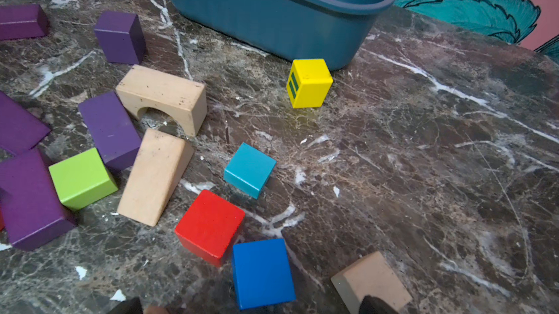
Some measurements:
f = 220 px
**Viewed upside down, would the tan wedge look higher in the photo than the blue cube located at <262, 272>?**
no

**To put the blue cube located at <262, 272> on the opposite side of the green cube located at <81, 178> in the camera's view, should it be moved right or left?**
left

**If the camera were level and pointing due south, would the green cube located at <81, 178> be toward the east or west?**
east

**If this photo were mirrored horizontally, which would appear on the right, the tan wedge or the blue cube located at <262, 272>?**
the tan wedge

